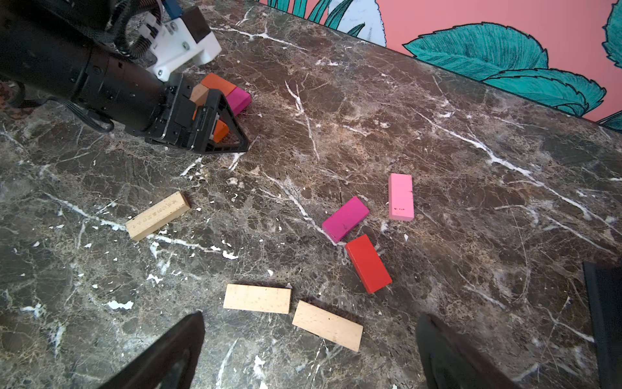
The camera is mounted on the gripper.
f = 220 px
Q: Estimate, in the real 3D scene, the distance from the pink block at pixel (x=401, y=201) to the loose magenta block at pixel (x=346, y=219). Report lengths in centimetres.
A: 7.9 centimetres.
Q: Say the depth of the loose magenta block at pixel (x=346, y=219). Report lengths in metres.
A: 0.286 metres.
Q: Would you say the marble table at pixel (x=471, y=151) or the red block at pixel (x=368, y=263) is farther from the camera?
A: The marble table.
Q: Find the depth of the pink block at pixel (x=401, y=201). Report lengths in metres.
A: 0.294 metres.
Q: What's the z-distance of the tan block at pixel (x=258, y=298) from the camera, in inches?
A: 9.8 inches.
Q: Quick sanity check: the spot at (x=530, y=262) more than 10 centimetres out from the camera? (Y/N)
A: Y.
